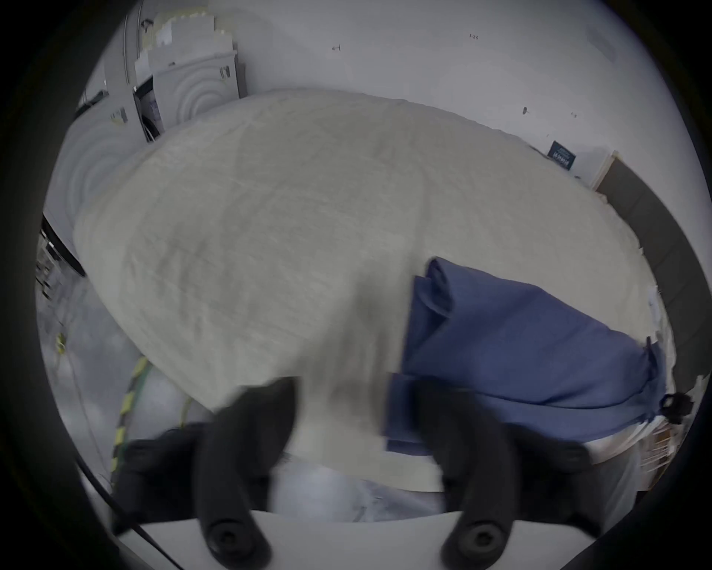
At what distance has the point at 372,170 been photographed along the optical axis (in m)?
0.244

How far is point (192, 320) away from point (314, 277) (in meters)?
0.108

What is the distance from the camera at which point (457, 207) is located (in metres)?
0.221

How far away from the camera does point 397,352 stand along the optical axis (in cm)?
13.5

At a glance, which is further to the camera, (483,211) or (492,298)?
(483,211)

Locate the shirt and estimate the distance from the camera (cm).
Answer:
[519,356], 13.2 cm

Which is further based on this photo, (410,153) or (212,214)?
(410,153)

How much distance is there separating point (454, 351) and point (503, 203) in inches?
9.66

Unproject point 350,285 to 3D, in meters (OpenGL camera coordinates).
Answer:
(-0.004, 0.000, -0.158)

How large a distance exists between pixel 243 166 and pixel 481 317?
34.4 centimetres

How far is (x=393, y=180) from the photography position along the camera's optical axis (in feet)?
0.770

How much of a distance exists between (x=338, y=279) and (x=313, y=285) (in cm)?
1.9

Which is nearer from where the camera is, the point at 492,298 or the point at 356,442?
the point at 356,442

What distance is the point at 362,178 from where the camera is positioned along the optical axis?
232 millimetres

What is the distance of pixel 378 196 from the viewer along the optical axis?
21.5 cm

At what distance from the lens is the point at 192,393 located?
0.353 ft

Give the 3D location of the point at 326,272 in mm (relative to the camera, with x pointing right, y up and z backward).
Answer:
(-23, 10, -162)

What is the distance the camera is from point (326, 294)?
153 millimetres
